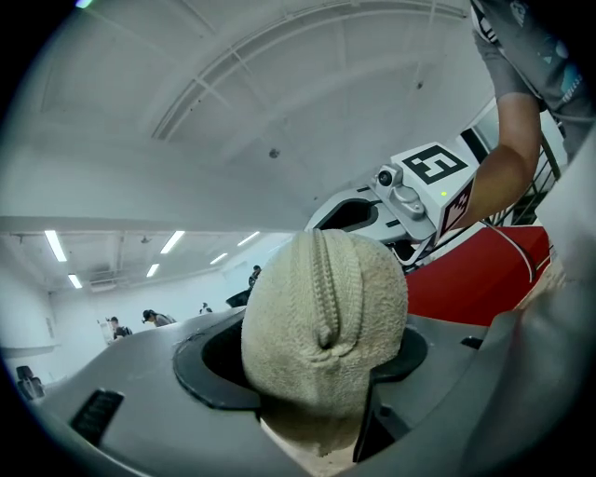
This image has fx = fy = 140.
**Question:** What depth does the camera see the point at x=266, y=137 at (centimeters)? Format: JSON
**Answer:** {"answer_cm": 242.4}

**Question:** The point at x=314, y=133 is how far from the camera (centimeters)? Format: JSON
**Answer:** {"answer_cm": 290.6}

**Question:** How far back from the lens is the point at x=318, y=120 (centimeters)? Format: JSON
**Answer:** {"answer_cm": 257.4}

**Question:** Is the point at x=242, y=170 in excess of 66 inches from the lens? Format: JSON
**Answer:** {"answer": true}

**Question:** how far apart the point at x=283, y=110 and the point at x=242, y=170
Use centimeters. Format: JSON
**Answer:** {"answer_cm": 154.0}

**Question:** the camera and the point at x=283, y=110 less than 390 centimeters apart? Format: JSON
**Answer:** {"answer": true}

